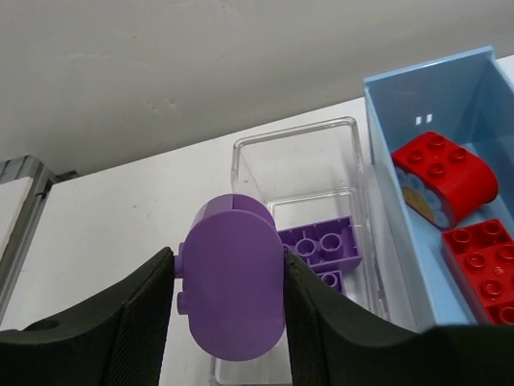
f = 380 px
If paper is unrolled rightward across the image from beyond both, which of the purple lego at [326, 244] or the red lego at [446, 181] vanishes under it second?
the red lego
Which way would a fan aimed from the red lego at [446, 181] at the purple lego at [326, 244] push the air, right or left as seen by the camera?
left
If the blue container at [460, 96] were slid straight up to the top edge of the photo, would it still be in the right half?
yes
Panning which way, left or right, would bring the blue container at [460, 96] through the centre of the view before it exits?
right
